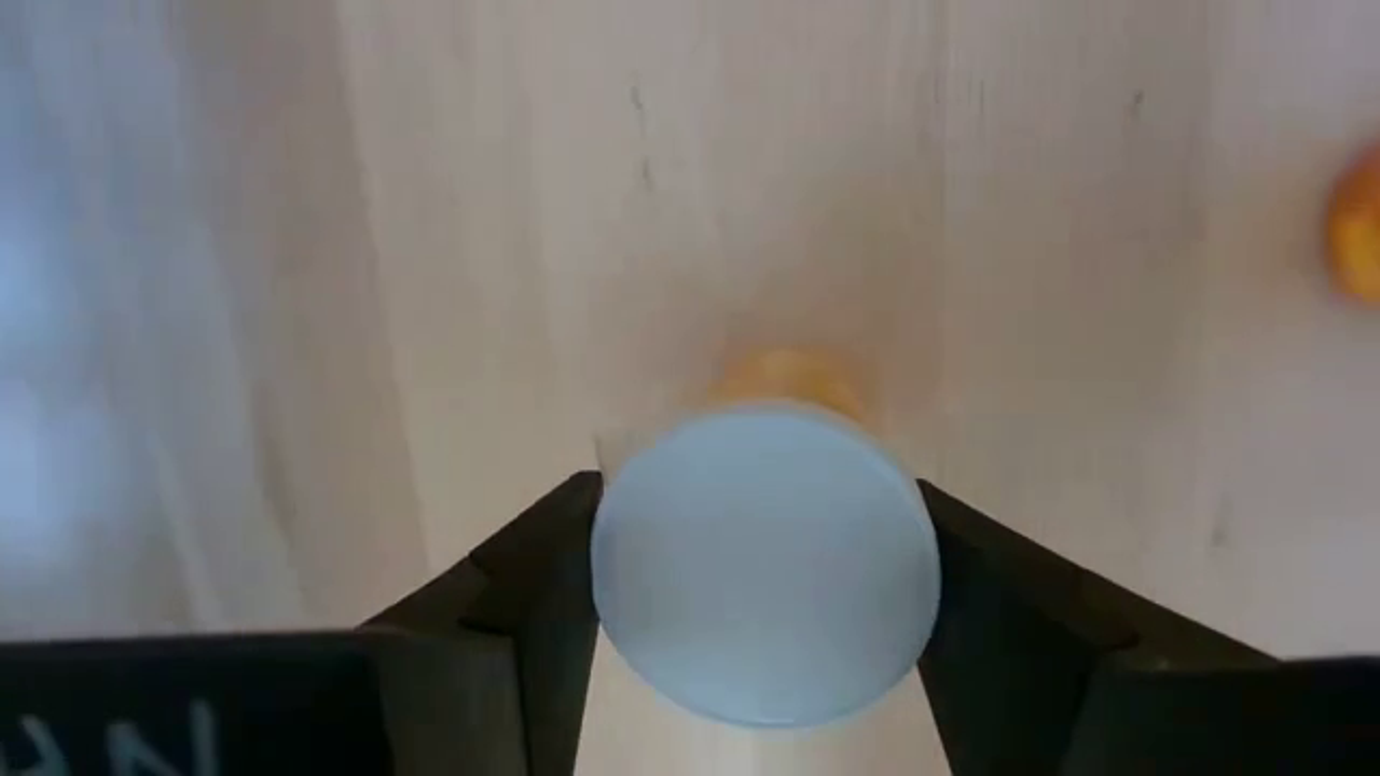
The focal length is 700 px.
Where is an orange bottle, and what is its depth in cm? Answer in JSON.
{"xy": [770, 548], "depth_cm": 8.3}
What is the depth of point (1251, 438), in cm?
14.8
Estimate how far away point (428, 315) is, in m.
0.184
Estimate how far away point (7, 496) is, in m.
0.236
